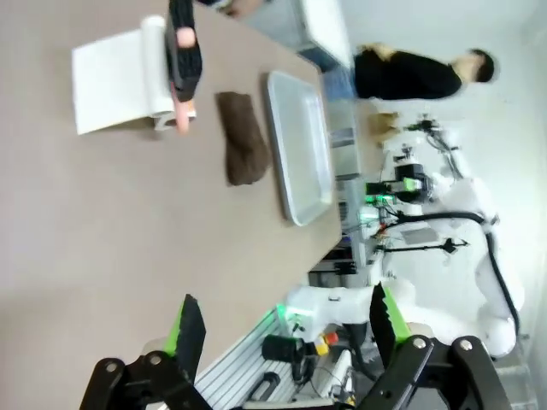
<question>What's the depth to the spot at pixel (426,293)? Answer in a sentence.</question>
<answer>Measured from the camera, the spot at pixel (426,293) is 366.5 centimeters away.</answer>
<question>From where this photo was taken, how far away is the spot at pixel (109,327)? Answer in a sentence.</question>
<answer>Along the camera's viewing axis, the spot at pixel (109,327) is 29.9 centimeters out.</answer>
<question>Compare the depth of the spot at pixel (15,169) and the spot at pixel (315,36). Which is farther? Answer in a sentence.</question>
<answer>Between the spot at pixel (15,169) and the spot at pixel (315,36), the object deeper in the scene is the spot at pixel (315,36).</answer>
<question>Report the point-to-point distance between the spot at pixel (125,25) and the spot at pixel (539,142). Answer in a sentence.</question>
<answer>The distance of the spot at pixel (125,25) from the spot at pixel (539,142) is about 417.7 centimeters.</answer>
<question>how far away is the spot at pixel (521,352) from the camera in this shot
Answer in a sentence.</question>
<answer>The estimated depth of the spot at pixel (521,352) from the camera is 287.5 centimeters.</answer>
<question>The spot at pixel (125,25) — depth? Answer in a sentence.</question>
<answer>The camera sees the spot at pixel (125,25) at a depth of 31.9 centimeters.</answer>
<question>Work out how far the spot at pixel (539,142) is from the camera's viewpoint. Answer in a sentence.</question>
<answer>Looking through the camera, the spot at pixel (539,142) is about 270.2 centimeters away.</answer>
